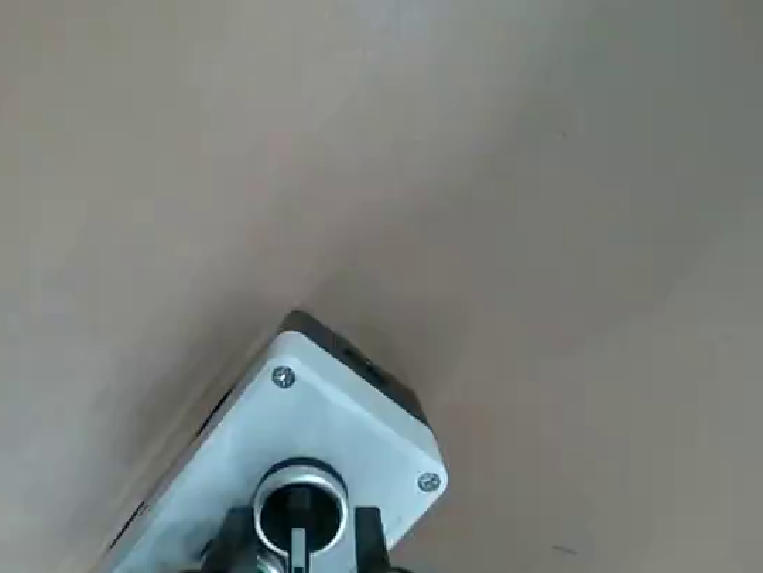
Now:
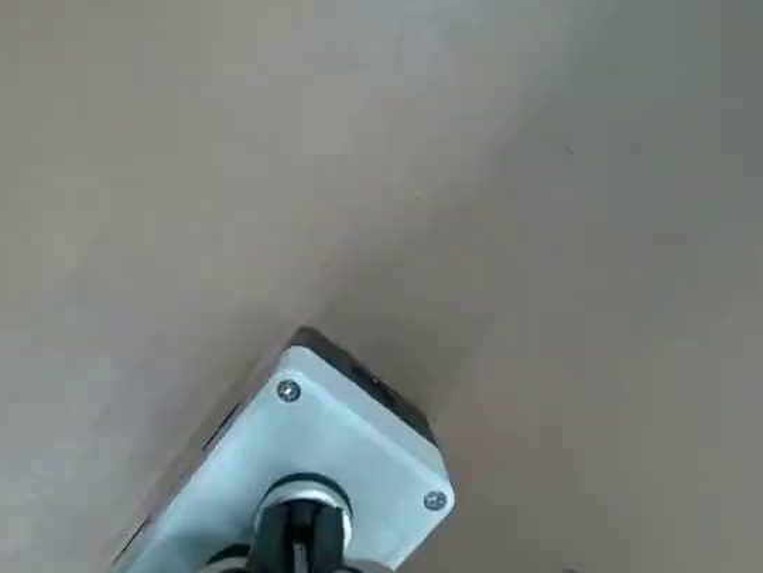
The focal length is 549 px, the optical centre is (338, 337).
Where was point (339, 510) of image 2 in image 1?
[336, 493]
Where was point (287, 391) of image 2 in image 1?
[282, 377]
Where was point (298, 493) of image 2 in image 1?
[295, 477]
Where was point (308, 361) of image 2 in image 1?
[302, 346]
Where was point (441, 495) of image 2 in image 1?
[435, 477]
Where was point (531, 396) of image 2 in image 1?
[522, 378]
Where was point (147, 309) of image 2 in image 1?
[136, 295]
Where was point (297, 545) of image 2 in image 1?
[295, 529]
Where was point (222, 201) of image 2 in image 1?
[211, 185]
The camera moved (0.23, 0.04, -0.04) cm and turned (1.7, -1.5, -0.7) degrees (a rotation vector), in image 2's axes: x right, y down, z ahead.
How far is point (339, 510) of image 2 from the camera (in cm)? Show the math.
Match in image 1: (336, 493)
Lens distortion: small
With the camera's turn undone = (336, 493) rotated by (-1.7, 1.5, 0.7) degrees = (348, 511)
Parallax in x = 348 - 339 = 9 px, too small to triangulate
Depth by eye ≈ 15.2 cm
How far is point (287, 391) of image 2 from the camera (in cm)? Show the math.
Match in image 1: (282, 377)
Lens distortion: small
With the camera's turn undone = (282, 377) rotated by (-1.7, 1.5, 0.7) degrees = (296, 393)
Parallax in x = 296 - 287 = 9 px, too small to triangulate
Depth by eye ≈ 16.3 cm
